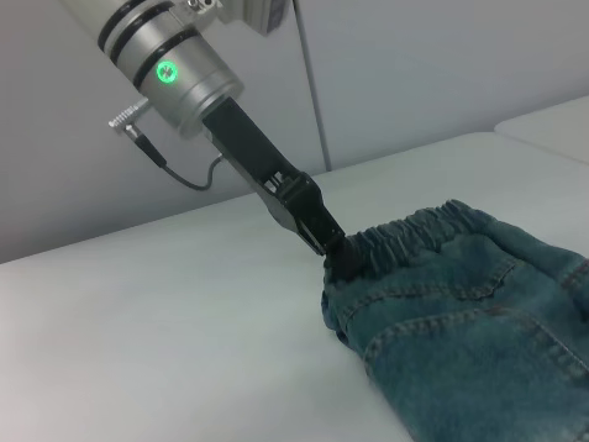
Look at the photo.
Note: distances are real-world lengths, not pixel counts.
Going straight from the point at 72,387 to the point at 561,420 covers 332 millimetres.
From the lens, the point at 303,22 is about 794 millimetres away.
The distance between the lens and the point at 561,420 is 380 millimetres.
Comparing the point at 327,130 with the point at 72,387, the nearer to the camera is the point at 72,387.
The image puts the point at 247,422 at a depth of 451 millimetres.
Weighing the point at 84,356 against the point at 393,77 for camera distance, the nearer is the point at 84,356.
